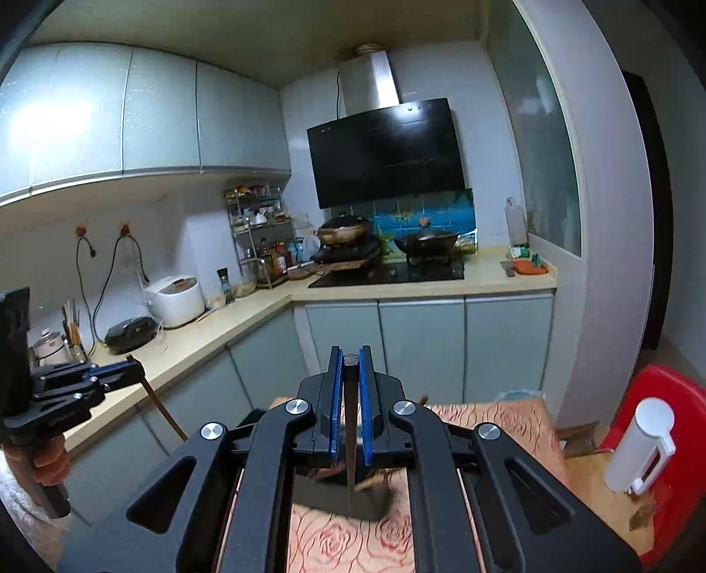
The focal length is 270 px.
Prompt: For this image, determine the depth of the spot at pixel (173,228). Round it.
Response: 1.19 m

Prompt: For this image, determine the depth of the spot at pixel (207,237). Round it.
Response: 1.28 m

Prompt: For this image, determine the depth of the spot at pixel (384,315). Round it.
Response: 1.15 m

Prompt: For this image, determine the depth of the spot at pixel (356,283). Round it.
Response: 1.24 m

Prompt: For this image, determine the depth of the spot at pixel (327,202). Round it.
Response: 1.54 m

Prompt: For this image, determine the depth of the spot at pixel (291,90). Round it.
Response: 1.48 m

